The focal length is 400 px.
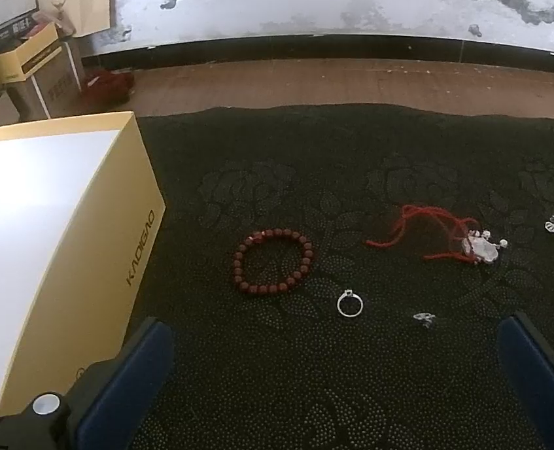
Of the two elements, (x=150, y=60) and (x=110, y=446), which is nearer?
(x=110, y=446)

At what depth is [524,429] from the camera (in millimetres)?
207

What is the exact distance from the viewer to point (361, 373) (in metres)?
0.255

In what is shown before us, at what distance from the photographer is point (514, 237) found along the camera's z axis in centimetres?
31.6

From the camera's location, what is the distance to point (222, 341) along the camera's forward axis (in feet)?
0.926

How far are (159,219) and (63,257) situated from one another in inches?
5.89

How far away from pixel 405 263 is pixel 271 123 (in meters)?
0.240

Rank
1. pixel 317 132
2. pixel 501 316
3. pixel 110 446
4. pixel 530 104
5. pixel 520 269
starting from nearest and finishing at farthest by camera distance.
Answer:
pixel 110 446
pixel 501 316
pixel 520 269
pixel 317 132
pixel 530 104

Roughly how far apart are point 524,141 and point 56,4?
1.664m

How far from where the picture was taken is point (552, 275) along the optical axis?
283 millimetres

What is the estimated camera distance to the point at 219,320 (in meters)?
0.294

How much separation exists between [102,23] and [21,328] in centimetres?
159.2

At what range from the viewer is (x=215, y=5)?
4.664 ft

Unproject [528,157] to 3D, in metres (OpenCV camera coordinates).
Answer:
(0.283, -0.075, 0.386)

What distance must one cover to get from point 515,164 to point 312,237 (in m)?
0.244

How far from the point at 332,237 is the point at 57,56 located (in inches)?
55.07

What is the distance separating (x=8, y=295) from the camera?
31.9 centimetres

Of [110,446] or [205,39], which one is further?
[205,39]

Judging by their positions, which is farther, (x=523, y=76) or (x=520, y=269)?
(x=523, y=76)

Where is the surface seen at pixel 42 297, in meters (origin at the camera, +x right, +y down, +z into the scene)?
(-0.130, 0.041, 0.190)

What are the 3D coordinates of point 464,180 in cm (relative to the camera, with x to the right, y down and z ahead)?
(18.8, -4.4, 37.1)

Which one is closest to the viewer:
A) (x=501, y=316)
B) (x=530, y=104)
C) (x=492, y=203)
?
(x=501, y=316)

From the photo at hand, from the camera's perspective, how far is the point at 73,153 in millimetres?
334
